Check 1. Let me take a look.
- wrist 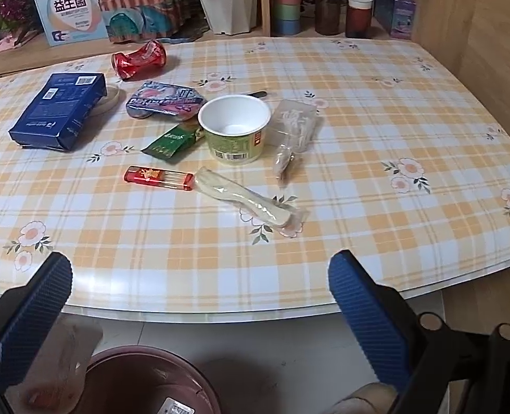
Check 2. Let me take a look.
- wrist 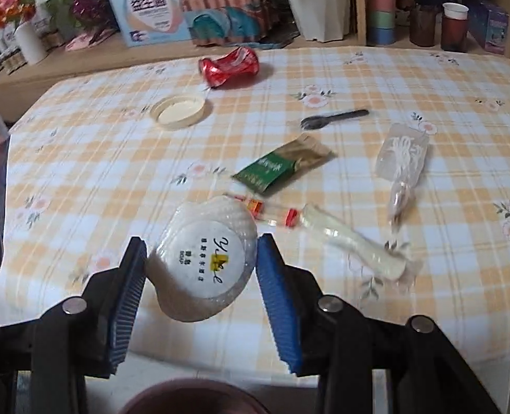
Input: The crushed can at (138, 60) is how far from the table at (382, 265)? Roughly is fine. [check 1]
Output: Approx. 53 cm
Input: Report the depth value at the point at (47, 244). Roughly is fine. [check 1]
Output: Approx. 31 cm
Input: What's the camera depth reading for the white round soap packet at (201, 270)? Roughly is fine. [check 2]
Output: Approx. 12 cm
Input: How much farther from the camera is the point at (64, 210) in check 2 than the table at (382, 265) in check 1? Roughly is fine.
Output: 7 cm
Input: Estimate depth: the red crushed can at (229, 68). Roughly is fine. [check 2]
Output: Approx. 50 cm
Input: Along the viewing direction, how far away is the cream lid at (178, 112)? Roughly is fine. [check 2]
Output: Approx. 50 cm
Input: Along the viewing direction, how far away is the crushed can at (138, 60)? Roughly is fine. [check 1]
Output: Approx. 53 cm
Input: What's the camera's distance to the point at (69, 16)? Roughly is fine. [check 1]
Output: Approx. 72 cm
